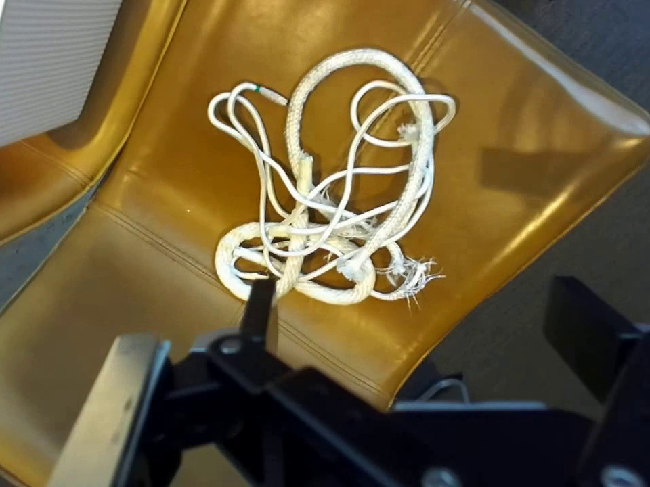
From this vantage point, how far off is the spot at pixel (298, 41)? I need it in centimetres. Roughly is fine. Just the number.

49

Along the viewing direction, how far away is the spot at pixel (489, 247)? I need it in centimetres. Roughly is fine. Just the number.

54

I'd like the distance from the camera to the spot at pixel (40, 152). I need it in centimetres. Roughly is fine. Just the number.

53

Report the depth value at the spot at pixel (210, 78). I need it in centimetres. Roughly is fine. Just the number.

51

